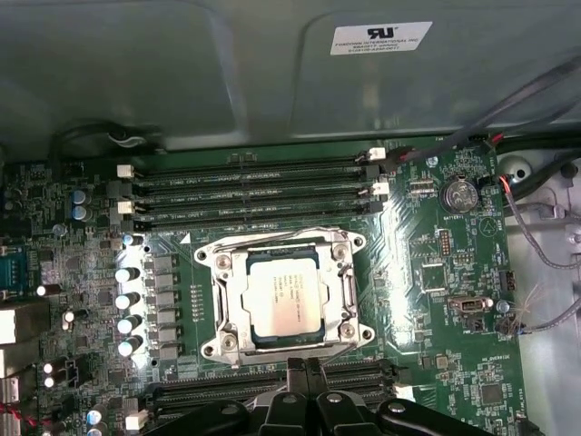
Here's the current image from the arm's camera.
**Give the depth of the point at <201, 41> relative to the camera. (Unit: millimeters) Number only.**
113

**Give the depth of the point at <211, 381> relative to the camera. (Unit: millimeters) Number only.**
206

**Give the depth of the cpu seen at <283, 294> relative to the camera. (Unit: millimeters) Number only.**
206

